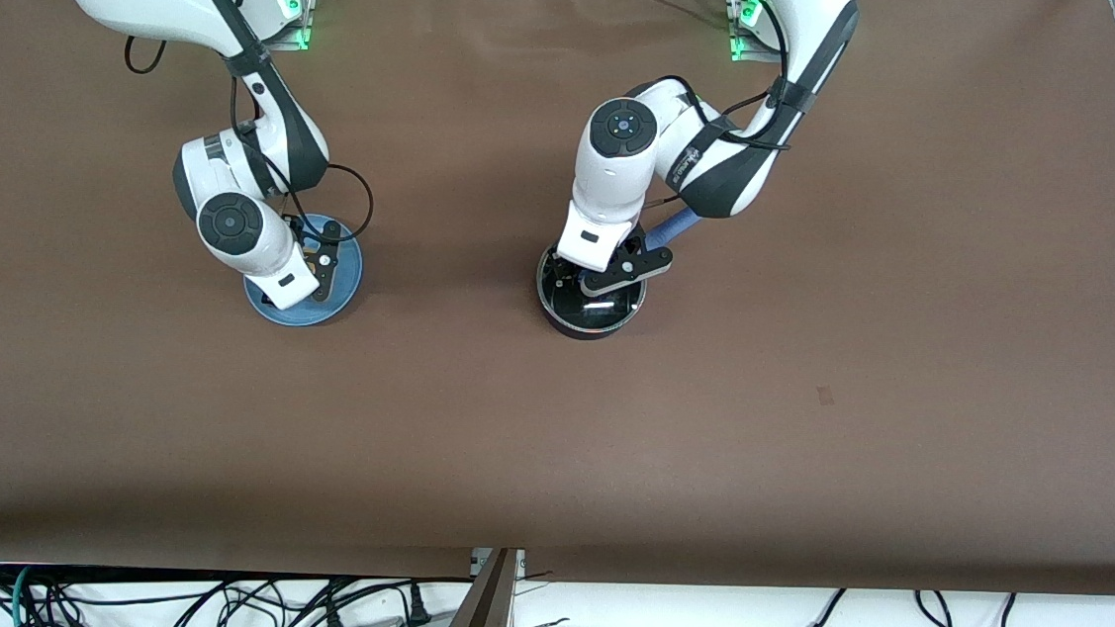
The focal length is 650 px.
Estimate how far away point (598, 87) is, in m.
1.224
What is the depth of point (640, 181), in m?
0.685
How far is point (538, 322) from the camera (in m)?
1.075
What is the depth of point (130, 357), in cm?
106.4
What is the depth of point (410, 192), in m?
1.159
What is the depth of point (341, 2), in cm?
128.6
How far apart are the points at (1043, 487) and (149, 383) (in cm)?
141.9
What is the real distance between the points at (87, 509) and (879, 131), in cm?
148.0
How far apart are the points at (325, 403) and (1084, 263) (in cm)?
131.5
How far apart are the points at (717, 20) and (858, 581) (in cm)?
101.3
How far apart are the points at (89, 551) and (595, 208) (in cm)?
90.5
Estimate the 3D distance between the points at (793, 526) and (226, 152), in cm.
95.4
